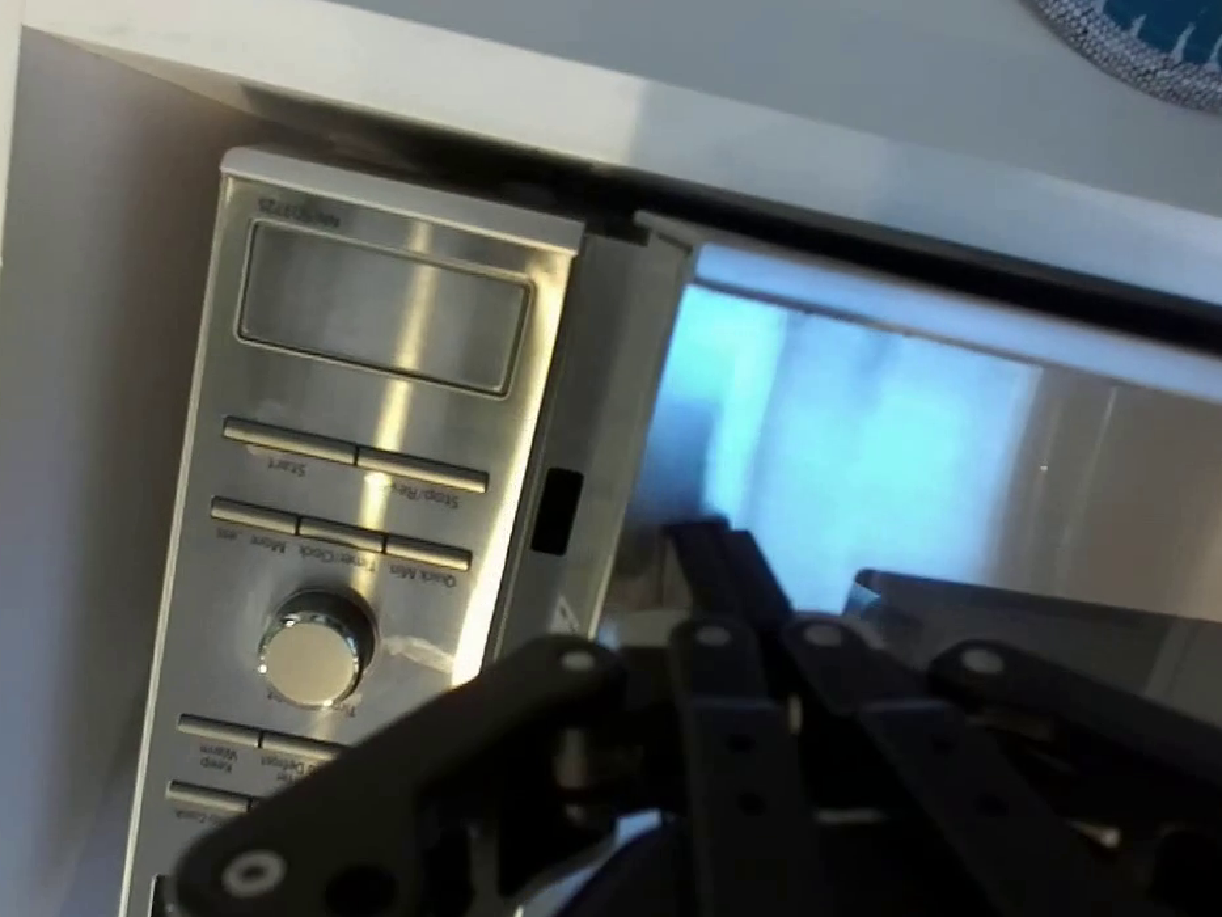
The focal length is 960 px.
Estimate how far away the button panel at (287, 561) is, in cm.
24.0
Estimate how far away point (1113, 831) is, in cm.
10.7
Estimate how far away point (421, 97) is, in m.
0.215
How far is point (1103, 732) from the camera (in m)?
0.106
